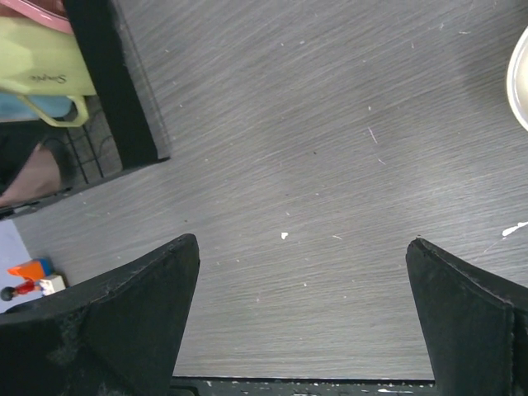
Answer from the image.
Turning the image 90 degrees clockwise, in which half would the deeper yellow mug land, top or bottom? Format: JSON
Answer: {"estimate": "top"}
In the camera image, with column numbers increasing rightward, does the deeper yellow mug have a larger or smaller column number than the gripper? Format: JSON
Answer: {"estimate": "smaller"}
